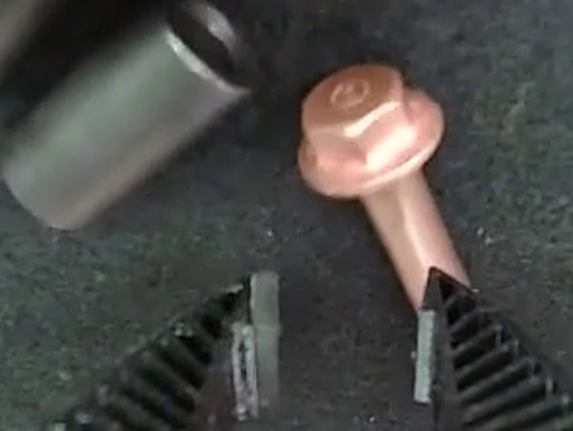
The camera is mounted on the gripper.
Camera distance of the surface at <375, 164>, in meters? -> About 0.121 meters.
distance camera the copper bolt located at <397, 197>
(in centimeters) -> About 13.0 centimeters.
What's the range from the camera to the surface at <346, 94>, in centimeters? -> About 12.1 centimeters.
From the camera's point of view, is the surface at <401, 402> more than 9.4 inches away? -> Nope.
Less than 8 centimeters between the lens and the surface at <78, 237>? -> Nope.
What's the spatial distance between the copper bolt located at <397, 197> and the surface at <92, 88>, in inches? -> About 1.8 inches.
